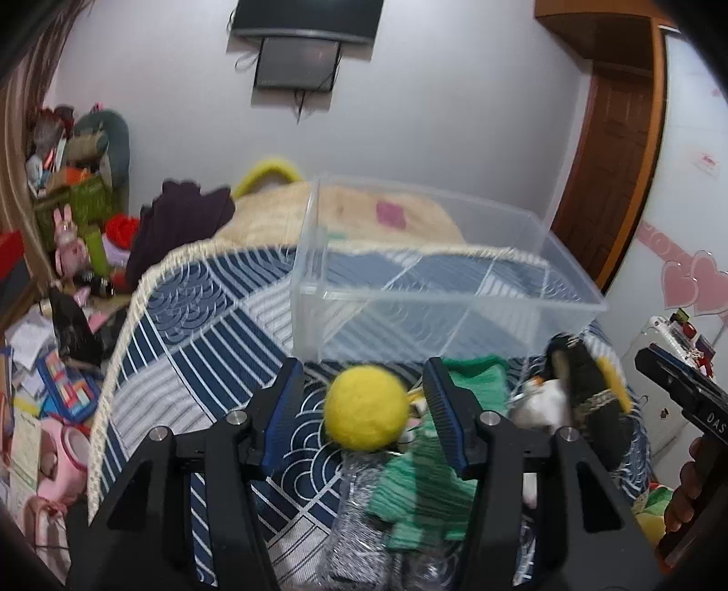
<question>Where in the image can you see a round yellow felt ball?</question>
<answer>x=367, y=407</answer>
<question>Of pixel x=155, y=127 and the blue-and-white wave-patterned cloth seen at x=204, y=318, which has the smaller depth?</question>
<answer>blue-and-white wave-patterned cloth seen at x=204, y=318</answer>
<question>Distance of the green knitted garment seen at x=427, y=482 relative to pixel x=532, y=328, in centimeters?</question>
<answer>13.7</answer>
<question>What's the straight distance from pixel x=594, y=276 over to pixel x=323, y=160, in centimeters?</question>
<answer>195.7</answer>
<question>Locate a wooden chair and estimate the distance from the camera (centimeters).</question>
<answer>not visible</answer>
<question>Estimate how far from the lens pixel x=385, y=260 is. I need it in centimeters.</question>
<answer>28.6</answer>
